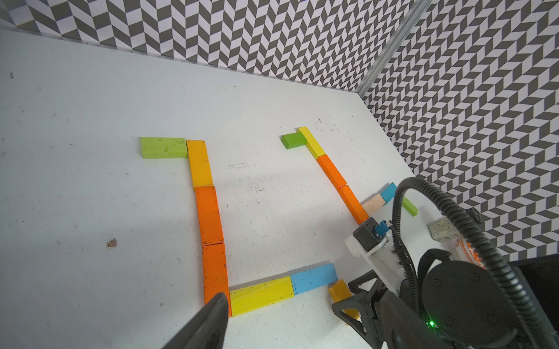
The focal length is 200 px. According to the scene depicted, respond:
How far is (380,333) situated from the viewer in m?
0.24

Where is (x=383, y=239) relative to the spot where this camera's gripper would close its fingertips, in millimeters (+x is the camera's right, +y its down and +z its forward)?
(107, 11, 143)

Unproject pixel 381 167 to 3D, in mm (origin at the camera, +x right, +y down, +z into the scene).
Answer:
(276, -52, 622)

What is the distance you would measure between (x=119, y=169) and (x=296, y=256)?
29.7 cm

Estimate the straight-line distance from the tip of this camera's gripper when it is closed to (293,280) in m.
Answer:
0.22

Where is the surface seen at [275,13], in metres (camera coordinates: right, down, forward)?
(-0.046, -0.386, 0.467)

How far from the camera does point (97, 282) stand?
21.6cm

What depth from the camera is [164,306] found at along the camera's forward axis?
23.0 centimetres

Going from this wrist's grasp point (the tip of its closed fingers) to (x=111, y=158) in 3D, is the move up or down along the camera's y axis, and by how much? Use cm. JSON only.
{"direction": "up", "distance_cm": 8.7}

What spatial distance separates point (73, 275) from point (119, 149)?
16.7 centimetres

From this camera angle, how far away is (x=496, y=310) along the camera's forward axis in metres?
0.14

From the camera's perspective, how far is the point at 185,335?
6.3 centimetres

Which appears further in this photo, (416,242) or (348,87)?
(348,87)

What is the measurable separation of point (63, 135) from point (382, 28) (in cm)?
83.1

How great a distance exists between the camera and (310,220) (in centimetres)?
38.7

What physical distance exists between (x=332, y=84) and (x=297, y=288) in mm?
687

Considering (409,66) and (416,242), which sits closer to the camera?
(416,242)

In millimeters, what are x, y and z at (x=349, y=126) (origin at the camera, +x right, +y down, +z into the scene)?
(190, -190, 670)

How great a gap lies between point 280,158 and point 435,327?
0.35 meters

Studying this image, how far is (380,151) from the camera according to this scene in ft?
2.22

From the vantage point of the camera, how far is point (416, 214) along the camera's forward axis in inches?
21.66

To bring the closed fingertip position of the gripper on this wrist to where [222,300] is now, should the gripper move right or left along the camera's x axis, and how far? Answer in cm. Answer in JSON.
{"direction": "left", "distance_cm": 3.2}

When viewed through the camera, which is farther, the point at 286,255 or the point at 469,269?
the point at 286,255

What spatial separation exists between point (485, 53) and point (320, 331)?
2.539 ft

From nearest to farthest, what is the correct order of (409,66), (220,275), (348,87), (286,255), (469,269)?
(469,269)
(220,275)
(286,255)
(409,66)
(348,87)

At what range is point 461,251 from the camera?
1.644 feet

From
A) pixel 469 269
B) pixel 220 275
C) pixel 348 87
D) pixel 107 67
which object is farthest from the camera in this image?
pixel 348 87
